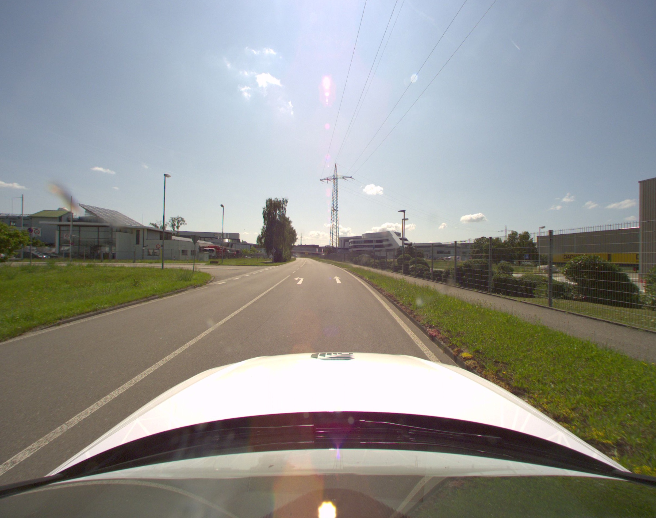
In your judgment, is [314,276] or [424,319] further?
[314,276]

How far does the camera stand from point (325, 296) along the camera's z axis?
31.6 feet

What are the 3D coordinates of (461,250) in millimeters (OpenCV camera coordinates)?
(5989, -394, 11625)

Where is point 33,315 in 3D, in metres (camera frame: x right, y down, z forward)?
(-6.72, 1.28, 5.97)

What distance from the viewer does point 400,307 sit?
7089mm

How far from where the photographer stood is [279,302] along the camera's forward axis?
8.57 m

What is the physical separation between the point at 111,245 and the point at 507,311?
54.5m

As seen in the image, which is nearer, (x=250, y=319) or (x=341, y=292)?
(x=250, y=319)

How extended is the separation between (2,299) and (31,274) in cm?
764

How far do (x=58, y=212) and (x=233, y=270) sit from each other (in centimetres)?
9151

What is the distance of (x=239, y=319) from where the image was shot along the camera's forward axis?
6.31 m

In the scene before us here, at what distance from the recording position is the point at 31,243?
14397 mm

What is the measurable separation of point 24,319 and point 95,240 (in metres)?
62.6

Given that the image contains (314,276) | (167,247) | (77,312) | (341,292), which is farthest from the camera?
(167,247)

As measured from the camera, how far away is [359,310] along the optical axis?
23.3 feet

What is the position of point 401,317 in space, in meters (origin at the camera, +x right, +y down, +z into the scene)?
(1.79, 1.41, 6.36)

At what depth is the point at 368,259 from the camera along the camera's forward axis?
32720 mm

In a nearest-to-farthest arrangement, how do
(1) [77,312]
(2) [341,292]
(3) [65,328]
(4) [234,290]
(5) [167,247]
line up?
(3) [65,328] < (1) [77,312] < (2) [341,292] < (4) [234,290] < (5) [167,247]

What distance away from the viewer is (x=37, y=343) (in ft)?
15.6

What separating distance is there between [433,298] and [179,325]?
21.2 feet

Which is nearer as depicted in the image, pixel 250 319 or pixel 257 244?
pixel 250 319

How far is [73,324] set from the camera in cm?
597

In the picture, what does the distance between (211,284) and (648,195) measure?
41.1 metres
